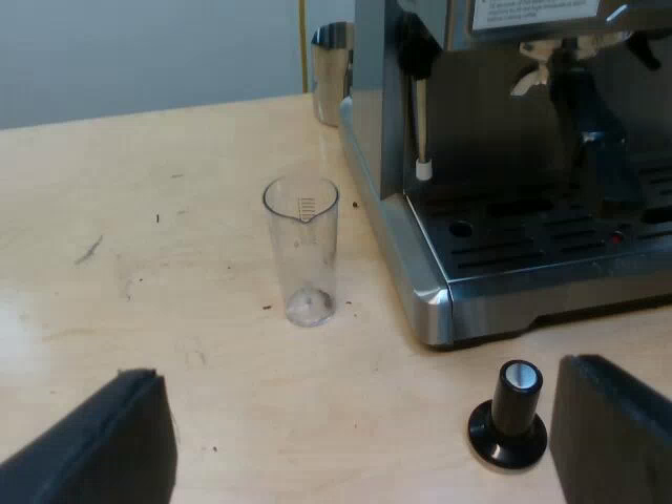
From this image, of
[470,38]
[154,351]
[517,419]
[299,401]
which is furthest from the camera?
[154,351]

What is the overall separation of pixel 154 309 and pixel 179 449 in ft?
0.442

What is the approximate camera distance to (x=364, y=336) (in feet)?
1.605

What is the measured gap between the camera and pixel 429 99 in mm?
471

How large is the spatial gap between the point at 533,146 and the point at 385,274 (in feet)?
0.525

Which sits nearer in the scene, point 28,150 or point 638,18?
point 638,18

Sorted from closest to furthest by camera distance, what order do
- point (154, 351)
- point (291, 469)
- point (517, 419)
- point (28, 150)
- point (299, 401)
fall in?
1. point (517, 419)
2. point (291, 469)
3. point (299, 401)
4. point (154, 351)
5. point (28, 150)

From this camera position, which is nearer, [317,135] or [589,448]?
[589,448]

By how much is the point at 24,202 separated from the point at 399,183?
1.209 ft

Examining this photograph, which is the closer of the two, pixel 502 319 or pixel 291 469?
pixel 291 469

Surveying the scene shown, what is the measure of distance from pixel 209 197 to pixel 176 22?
0.465 metres

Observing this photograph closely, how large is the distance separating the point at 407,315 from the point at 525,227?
115mm

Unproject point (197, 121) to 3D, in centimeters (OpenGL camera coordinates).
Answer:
(-16.7, 16.7, -72.9)

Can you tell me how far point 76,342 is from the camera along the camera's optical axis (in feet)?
1.613

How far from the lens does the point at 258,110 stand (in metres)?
0.743

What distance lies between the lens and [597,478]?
102 mm

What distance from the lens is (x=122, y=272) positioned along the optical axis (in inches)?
21.58

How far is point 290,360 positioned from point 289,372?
10mm

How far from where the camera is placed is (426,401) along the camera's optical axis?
44.5cm

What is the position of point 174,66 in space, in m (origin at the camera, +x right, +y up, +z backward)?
(-0.264, 0.314, -1.000)

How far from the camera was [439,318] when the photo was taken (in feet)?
1.466

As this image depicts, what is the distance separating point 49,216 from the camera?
605 mm

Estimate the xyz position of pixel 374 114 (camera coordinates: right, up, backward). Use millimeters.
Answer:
(24, 124, -515)
